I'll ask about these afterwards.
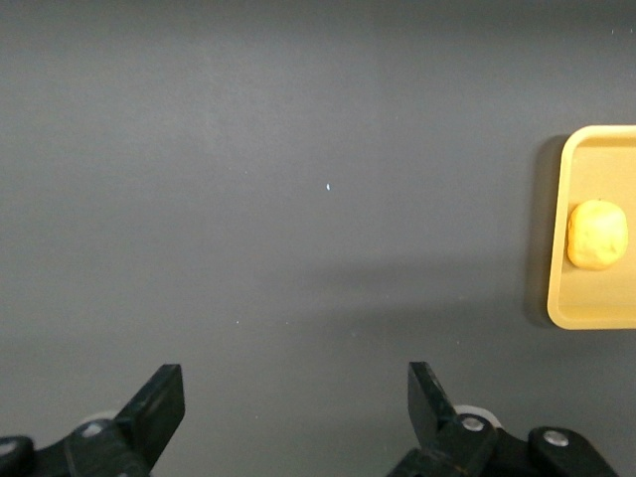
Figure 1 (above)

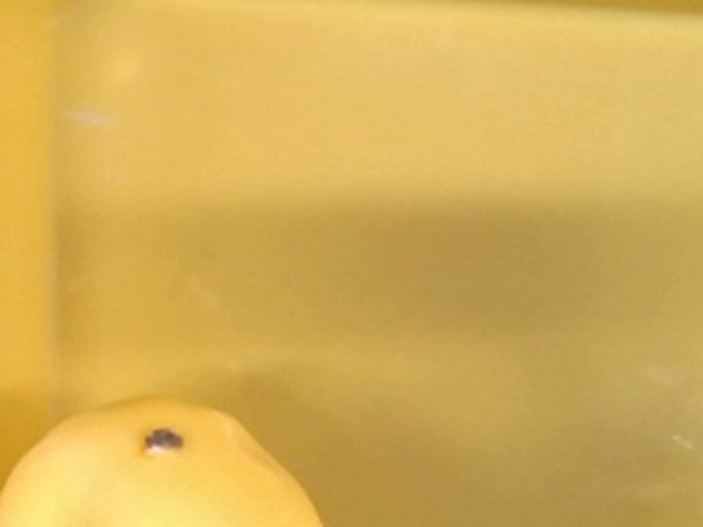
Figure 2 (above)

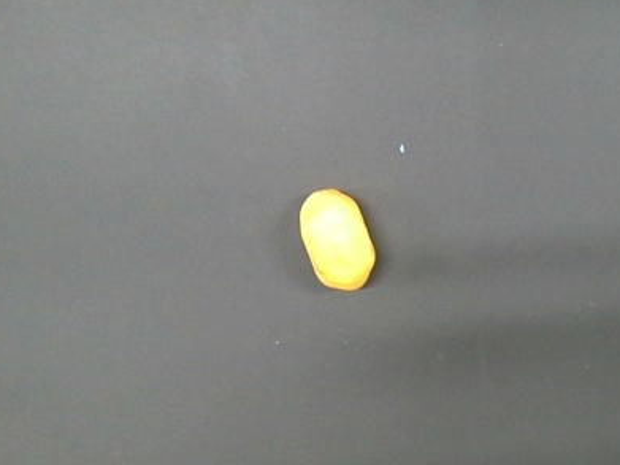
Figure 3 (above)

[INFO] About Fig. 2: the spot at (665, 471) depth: 230 millimeters
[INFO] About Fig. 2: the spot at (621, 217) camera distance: 213 millimeters
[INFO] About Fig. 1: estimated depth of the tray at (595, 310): 532 millimeters
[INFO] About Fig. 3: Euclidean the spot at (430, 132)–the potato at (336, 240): 132 millimeters
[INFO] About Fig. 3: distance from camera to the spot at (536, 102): 542 millimeters
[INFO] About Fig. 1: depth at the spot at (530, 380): 558 millimeters
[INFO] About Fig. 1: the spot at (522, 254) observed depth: 526 millimeters
